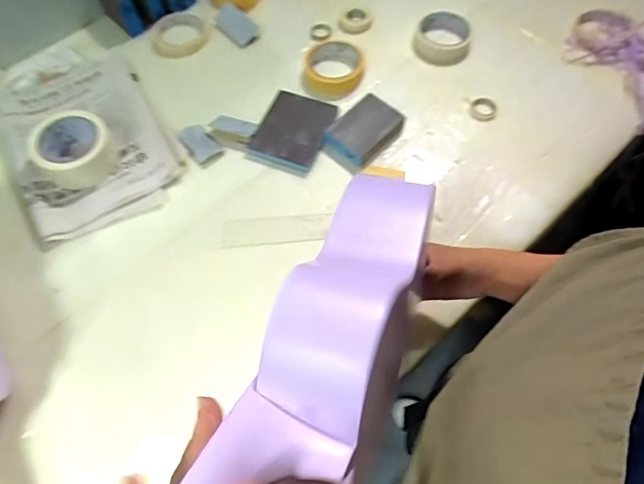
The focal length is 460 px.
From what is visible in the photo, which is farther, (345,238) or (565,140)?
(565,140)

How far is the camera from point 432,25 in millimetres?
684

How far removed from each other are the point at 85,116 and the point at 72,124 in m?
0.027

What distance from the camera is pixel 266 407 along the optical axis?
0.253 meters

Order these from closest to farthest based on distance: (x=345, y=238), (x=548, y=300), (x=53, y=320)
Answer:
(x=548, y=300) → (x=345, y=238) → (x=53, y=320)

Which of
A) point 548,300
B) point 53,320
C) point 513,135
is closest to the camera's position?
point 548,300

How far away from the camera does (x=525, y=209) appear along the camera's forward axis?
60.2 cm

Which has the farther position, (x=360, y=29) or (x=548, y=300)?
(x=360, y=29)

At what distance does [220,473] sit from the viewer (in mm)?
219

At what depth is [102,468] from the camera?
20.98 inches

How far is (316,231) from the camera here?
23.66 inches

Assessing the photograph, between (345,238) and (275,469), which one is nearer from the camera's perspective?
(275,469)

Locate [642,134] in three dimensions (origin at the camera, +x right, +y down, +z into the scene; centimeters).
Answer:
(44.4, -14.9, 63.3)

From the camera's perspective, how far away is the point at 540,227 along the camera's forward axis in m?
0.601

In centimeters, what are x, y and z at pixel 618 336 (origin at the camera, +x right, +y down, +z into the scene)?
(13.4, 4.3, 20.7)

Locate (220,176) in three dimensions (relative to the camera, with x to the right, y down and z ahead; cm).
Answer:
(-14.2, -9.2, 64.7)

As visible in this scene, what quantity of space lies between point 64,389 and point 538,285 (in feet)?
1.703

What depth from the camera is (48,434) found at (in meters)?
0.520

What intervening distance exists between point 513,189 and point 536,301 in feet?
1.108

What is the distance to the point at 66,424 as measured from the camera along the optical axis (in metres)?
0.531

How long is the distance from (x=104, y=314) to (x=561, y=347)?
1.677ft

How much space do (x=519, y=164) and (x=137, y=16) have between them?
656 millimetres

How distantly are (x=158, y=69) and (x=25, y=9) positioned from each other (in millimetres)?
235
